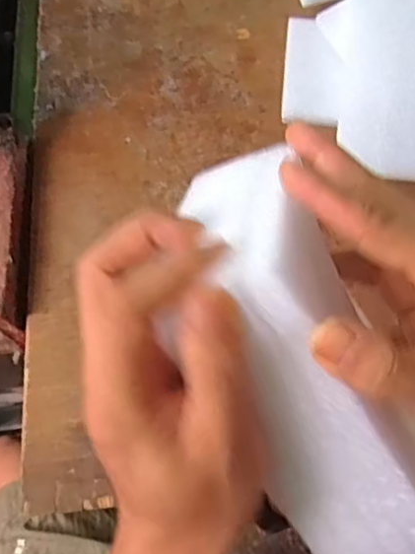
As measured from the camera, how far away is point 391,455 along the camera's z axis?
252 millimetres

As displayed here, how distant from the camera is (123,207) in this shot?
1.609 feet

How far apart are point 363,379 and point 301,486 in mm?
68

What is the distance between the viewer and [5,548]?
22.83 inches

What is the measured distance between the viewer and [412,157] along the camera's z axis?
46.4 cm

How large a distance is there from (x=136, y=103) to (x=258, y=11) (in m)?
0.15

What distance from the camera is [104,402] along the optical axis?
0.739 feet

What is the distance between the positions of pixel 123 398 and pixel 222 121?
1.146 ft

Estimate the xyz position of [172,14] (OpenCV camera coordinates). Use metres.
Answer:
(-0.035, -0.256, 0.558)

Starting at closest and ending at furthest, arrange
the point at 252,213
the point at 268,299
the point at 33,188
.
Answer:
the point at 268,299
the point at 252,213
the point at 33,188

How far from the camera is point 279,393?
9.47 inches

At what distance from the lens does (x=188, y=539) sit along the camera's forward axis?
24.2 centimetres

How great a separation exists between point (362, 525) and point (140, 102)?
38.6 centimetres

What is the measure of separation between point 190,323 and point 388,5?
1.320ft

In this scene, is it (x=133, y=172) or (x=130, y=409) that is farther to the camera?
(x=133, y=172)

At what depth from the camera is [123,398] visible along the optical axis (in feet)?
0.73

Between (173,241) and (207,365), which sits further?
(173,241)

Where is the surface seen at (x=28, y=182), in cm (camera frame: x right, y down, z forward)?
(-14.9, -7.9, 49.9)

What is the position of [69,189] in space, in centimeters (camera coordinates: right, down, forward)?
(-11.4, -7.3, 49.5)

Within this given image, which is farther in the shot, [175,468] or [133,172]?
[133,172]

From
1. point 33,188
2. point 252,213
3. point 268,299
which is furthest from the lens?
point 33,188

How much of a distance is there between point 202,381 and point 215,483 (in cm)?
3.8

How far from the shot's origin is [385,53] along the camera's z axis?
48.3cm
